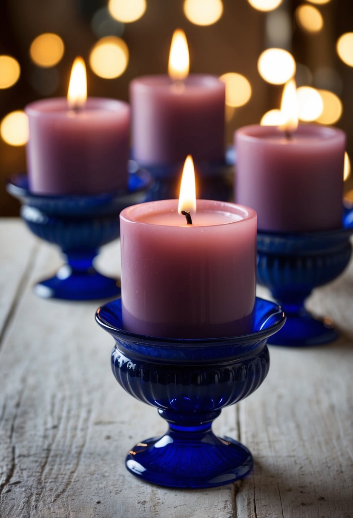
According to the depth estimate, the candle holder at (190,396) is 61.6 centimetres from the camera.
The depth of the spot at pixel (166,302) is 60.8 centimetres.
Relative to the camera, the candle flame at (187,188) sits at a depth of 62.7 centimetres.
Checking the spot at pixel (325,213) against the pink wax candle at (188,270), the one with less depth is the pink wax candle at (188,270).
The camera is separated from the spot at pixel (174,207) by 64.4 centimetres.
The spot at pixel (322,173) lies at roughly 79.5 centimetres from the camera.
